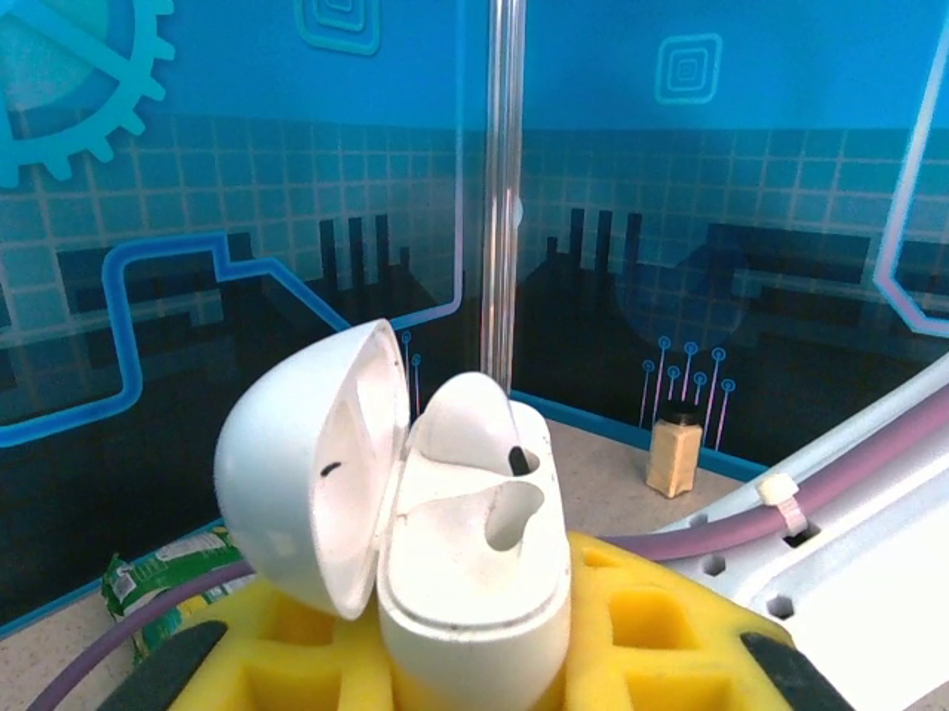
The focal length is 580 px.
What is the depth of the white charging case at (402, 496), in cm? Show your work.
Real size ≈ 4.2 cm
Endpoints: (261, 378), (568, 637)
Apparent size = √((568 - 261)² + (637 - 378)²) = 402 px
Depth = focal length × real size / apparent size = 580 × 4.2 / 402 = 6.1 cm
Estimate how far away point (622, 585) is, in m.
0.069
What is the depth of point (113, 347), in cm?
51.5
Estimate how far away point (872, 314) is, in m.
0.634
